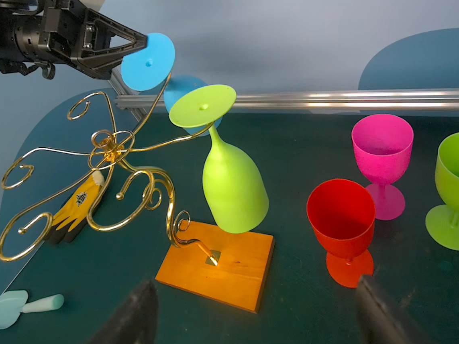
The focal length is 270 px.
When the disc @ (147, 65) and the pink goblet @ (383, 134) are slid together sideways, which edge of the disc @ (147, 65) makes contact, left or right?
Right
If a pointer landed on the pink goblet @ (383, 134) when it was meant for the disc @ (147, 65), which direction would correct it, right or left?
Left
